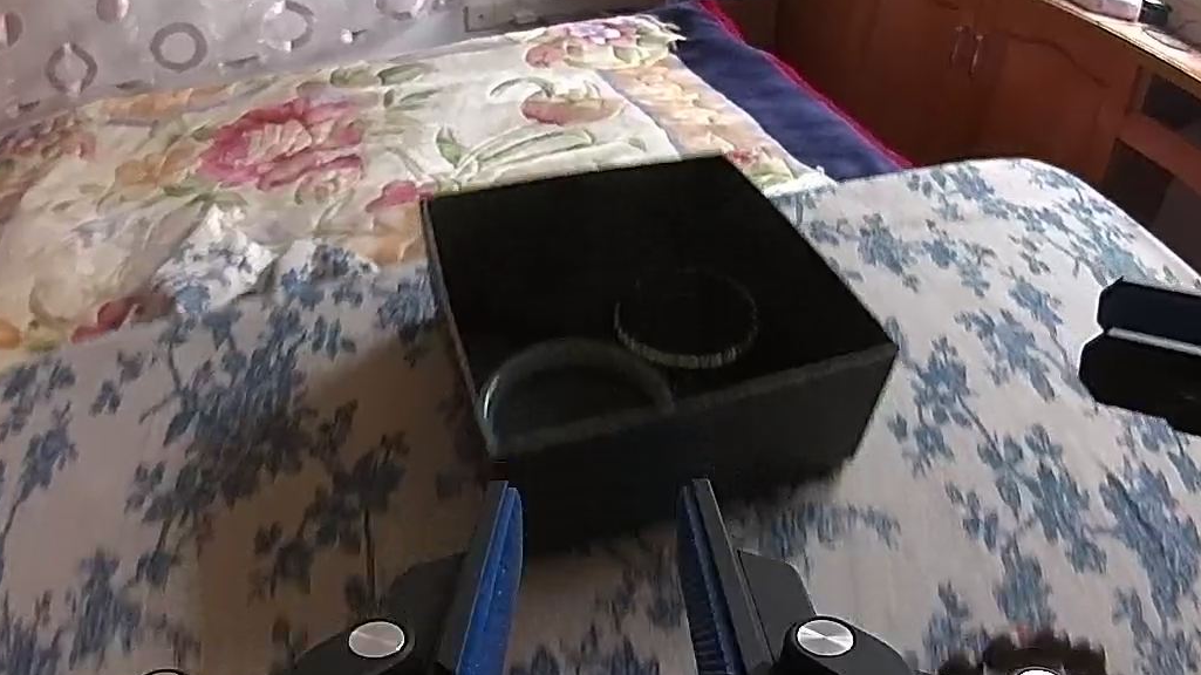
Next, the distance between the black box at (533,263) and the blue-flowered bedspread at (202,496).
Around 15.6 cm.
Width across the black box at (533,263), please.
It measures about 14.0 cm.
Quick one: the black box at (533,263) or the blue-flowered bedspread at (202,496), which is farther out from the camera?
The black box lies farther out.
